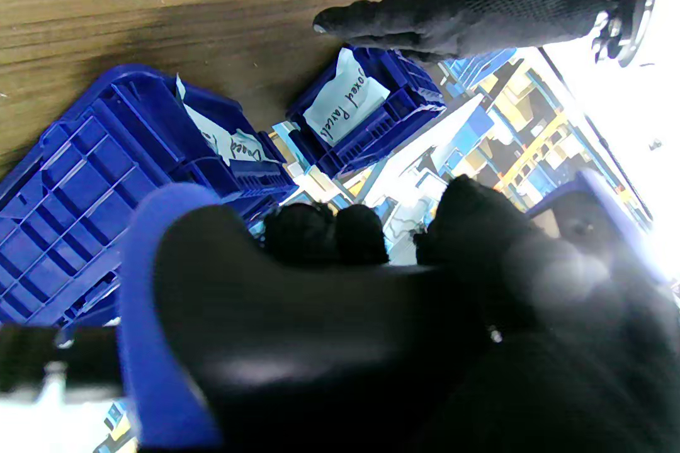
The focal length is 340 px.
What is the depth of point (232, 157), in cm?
36.3
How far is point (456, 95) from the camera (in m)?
1.027
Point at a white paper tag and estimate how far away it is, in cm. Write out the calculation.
Position in the image: (353, 93)
Endpoints: (309, 126), (364, 74)
Size in pixels = √((364 - 309)² + (126 - 74)²) = 76 px
Physical size ≈ 12.3 cm
Distance from the camera = focal length × physical size / size in pixels = 340 × 12.3 / 76 = 55.0 cm
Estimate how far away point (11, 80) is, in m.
0.236
